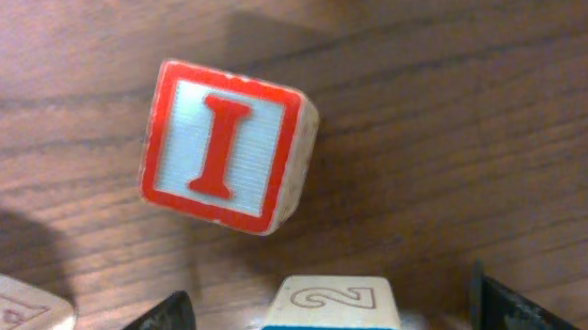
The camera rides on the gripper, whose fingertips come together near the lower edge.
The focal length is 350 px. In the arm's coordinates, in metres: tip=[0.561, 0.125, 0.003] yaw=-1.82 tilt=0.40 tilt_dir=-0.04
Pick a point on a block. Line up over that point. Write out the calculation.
Block: pixel (233, 131)
Spot straight below the gripper: (322, 316)
Error right in the image ≈ -0.016 m
Error up in the image ≈ 0.046 m
Image right, in the arm's axes = (cos(yaw), sin(yaw)) = (cos(-1.82), sin(-1.82)) = (-0.247, -0.969)
Image up, in the arm's axes = (-sin(yaw), cos(yaw)) = (0.969, -0.247)
Move = error right × image right + error up × image up = -0.016 × (-0.247, -0.969) + 0.046 × (0.969, -0.247) = (0.049, 0.004) m
New position = tip + move = (0.561, 0.125) + (0.049, 0.004) = (0.610, 0.129) m
Distance to move = √(0.049² + 0.004²) = 0.049 m
Lined up already (within 0.02 m)? 0.049 ≥ 0.02, so no
